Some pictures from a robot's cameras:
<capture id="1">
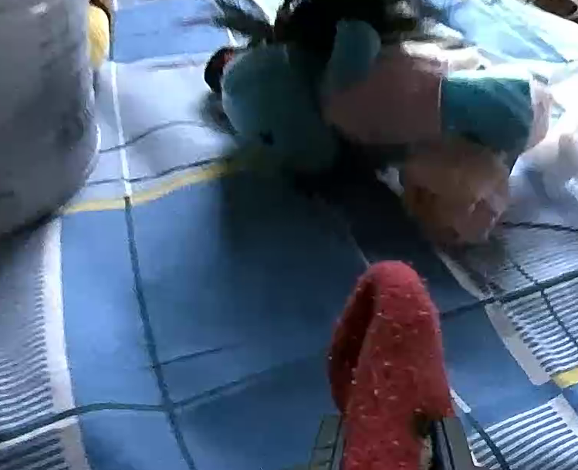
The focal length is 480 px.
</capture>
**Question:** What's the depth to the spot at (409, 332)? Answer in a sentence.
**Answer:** The spot at (409, 332) appears at a camera distance of 10.8 centimeters.

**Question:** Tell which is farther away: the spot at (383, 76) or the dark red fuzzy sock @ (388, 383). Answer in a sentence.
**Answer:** Comparing the dark red fuzzy sock @ (388, 383) and the spot at (383, 76), the more distant object is the spot at (383, 76).

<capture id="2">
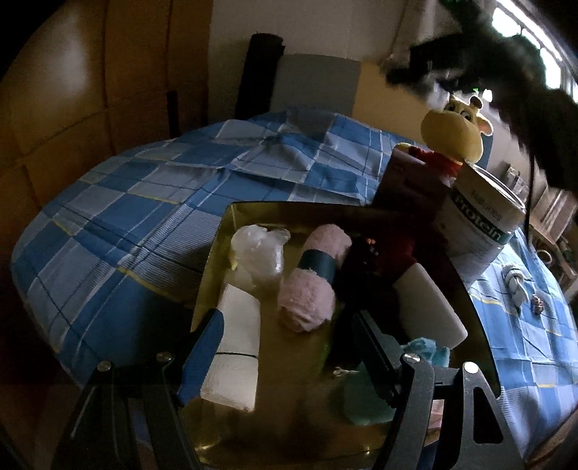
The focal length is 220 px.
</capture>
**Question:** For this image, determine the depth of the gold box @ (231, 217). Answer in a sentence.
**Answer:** Seen from the camera, the gold box @ (231, 217) lies at a depth of 27.0 centimeters.

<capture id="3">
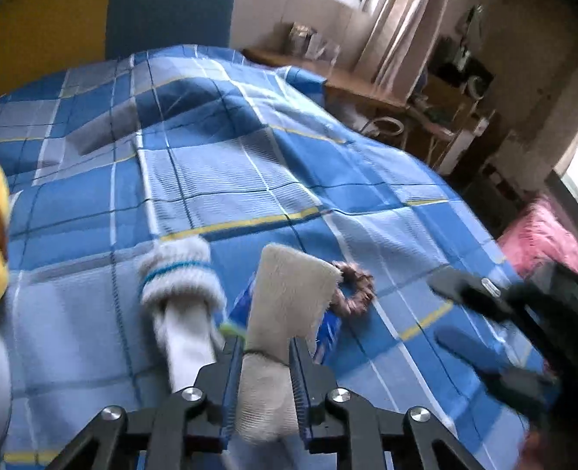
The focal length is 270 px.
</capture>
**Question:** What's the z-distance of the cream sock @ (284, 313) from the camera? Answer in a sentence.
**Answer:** The cream sock @ (284, 313) is at a depth of 13.7 centimeters.

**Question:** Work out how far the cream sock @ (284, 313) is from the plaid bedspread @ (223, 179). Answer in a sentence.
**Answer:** In the real scene, the cream sock @ (284, 313) and the plaid bedspread @ (223, 179) are separated by 19.5 centimeters, point to point.

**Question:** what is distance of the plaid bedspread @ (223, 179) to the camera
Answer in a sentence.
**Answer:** The depth of the plaid bedspread @ (223, 179) is 28.7 centimeters.

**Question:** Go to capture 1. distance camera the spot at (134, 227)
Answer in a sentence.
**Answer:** Looking through the camera, the spot at (134, 227) is about 21.2 centimeters away.

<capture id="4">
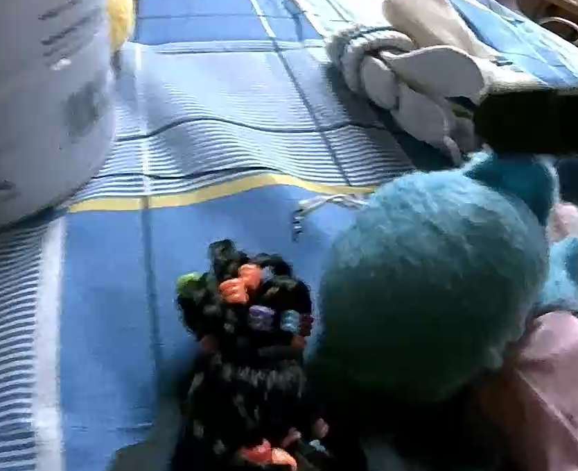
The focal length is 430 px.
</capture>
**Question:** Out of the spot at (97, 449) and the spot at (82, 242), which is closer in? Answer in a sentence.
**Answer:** In this photo, of the spot at (97, 449) and the spot at (82, 242), the one closer to the camera is the spot at (97, 449).

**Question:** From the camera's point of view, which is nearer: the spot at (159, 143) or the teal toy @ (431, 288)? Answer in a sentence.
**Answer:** Of the teal toy @ (431, 288) and the spot at (159, 143), the one nearer the lens is the teal toy @ (431, 288).

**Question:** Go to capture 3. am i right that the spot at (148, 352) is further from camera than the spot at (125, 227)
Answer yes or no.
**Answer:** No.

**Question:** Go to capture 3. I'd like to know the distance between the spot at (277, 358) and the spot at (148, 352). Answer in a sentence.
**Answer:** The vector from the spot at (277, 358) to the spot at (148, 352) has a length of 8.8 centimeters.

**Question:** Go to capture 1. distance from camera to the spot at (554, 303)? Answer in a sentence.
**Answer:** The estimated depth of the spot at (554, 303) from the camera is 20.0 centimeters.

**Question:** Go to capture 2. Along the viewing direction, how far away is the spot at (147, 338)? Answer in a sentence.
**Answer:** The photo places the spot at (147, 338) at a depth of 18.1 centimeters.

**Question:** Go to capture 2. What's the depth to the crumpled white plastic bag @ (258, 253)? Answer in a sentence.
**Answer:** From where the picture was taken, the crumpled white plastic bag @ (258, 253) is about 22.3 centimeters away.

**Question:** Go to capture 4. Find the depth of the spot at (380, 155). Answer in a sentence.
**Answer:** The camera sees the spot at (380, 155) at a depth of 21.4 centimeters.

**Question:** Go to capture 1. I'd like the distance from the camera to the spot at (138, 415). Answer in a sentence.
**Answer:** The distance between the lens and the spot at (138, 415) is 14.4 centimeters.

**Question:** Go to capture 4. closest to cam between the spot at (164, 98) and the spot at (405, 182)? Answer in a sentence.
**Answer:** Depth-wise, of the spot at (164, 98) and the spot at (405, 182), the nearer is the spot at (405, 182).

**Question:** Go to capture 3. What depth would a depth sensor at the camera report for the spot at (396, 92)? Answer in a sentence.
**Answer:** Relative to the camera, the spot at (396, 92) sits at a depth of 126.1 centimeters.

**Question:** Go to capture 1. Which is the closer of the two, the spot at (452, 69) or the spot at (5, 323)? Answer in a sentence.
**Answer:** Measured from the camera, the closer of the spot at (452, 69) and the spot at (5, 323) is the spot at (5, 323).

